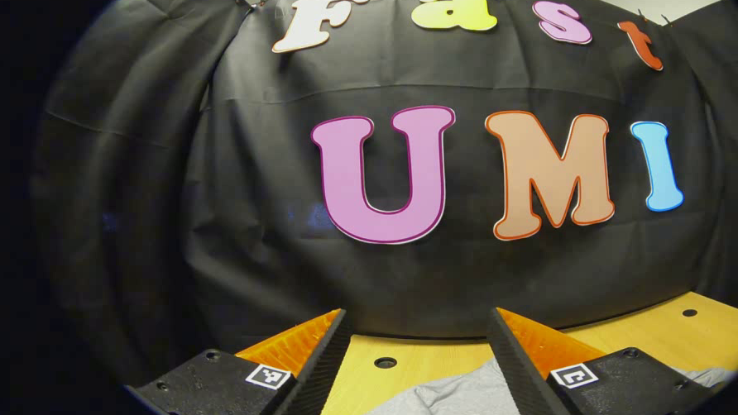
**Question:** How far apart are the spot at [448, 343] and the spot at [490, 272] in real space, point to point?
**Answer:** 234 millimetres

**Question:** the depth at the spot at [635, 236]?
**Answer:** 393 millimetres

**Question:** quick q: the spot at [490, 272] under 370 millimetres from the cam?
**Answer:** no

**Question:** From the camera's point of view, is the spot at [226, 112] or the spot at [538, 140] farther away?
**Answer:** the spot at [226, 112]

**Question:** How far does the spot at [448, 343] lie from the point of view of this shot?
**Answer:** 548 millimetres

